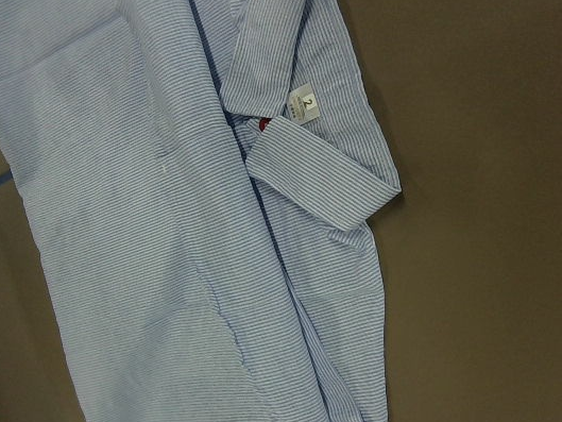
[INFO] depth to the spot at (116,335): 467 millimetres.
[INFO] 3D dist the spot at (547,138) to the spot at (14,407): 611 millimetres.
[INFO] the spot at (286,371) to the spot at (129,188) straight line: 211 millimetres.
